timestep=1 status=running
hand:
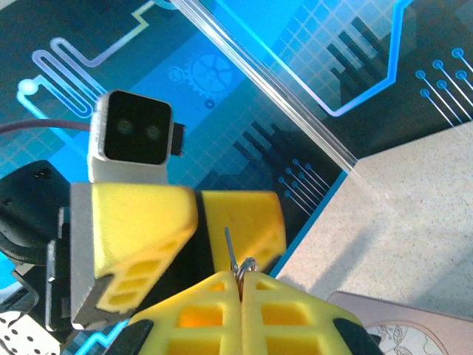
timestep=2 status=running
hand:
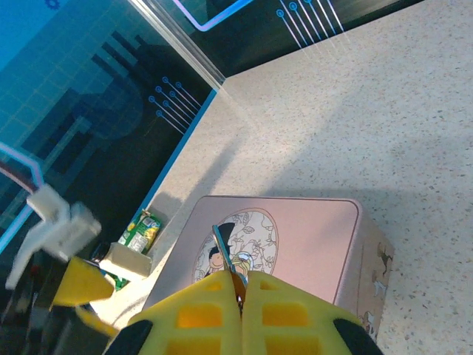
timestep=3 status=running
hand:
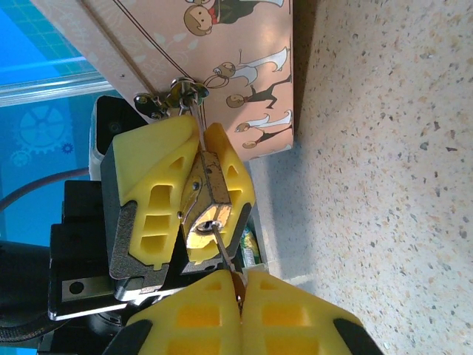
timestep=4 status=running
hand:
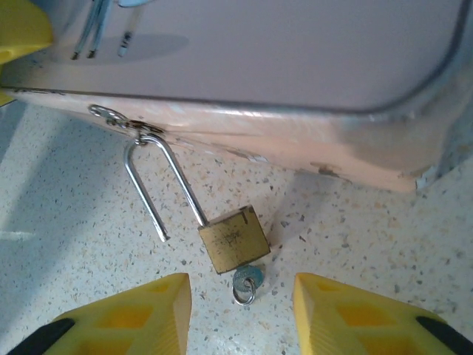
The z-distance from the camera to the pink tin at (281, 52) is 2.9 inches.
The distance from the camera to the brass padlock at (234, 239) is 5.5 inches.
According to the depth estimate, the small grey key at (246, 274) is 5.9 inches from the camera.
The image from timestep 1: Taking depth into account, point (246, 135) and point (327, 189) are 11.8 inches apart.
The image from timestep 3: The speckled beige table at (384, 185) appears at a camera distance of 5.6 inches.
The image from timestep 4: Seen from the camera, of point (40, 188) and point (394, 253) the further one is point (40, 188).
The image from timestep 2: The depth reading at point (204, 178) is 24.6 inches.
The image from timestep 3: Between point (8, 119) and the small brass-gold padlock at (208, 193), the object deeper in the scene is point (8, 119).
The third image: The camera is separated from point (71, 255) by 5.4 inches.
